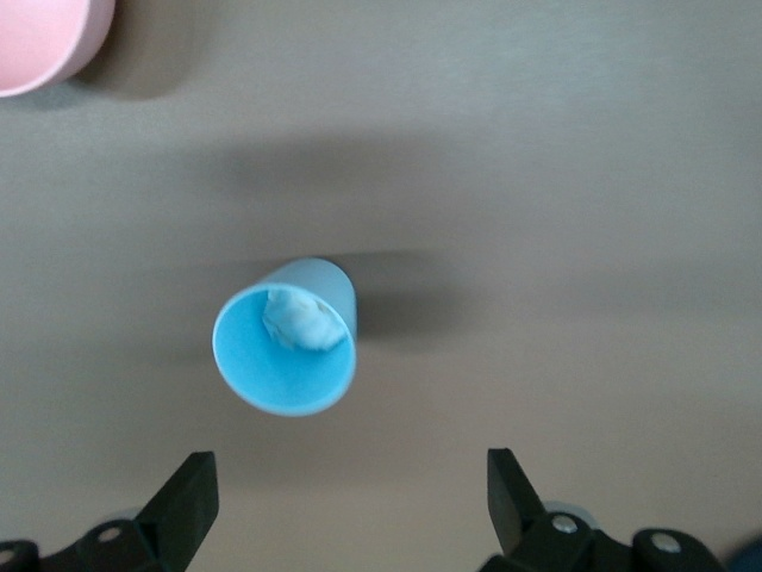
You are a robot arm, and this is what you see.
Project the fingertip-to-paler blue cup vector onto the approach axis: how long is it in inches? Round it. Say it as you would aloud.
Five inches
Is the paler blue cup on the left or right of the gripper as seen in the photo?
Left
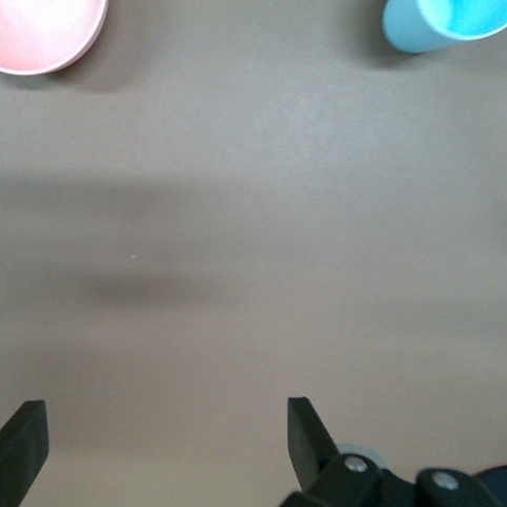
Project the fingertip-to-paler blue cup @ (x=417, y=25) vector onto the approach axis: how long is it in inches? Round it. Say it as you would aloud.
Six inches
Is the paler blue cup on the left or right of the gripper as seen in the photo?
Right
